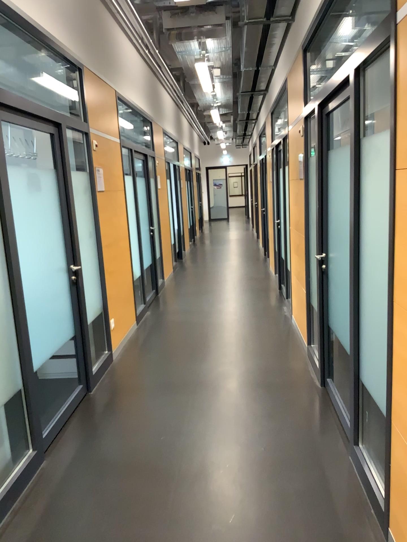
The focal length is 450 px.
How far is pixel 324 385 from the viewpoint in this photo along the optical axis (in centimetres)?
348

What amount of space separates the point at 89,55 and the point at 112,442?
326 cm

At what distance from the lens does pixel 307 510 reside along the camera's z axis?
2176 millimetres

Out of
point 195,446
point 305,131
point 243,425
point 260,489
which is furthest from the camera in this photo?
point 305,131

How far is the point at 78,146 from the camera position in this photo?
149 inches

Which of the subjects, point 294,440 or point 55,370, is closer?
point 294,440

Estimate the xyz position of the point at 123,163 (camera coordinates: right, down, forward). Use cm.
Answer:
(-87, -111, 495)

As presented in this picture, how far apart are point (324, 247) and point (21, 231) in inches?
97.4

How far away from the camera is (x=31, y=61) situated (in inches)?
166

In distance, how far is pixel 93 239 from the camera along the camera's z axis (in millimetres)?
4062

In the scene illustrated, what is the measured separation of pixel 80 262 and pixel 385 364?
246 centimetres

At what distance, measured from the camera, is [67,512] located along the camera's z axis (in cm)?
226

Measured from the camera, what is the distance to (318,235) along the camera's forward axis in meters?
3.84

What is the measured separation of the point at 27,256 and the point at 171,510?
249 cm

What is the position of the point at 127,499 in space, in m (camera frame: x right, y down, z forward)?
(-0.39, 1.20, 2.32)

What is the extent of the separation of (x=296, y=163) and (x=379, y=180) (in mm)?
2033

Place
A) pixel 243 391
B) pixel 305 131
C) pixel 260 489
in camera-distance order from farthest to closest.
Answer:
pixel 305 131 → pixel 243 391 → pixel 260 489

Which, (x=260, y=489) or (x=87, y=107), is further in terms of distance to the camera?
(x=87, y=107)

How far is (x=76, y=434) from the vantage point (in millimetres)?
2959

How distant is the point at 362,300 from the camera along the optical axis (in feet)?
7.14

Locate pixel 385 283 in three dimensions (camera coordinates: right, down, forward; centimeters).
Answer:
(80, 8, 199)

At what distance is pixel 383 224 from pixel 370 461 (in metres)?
1.08
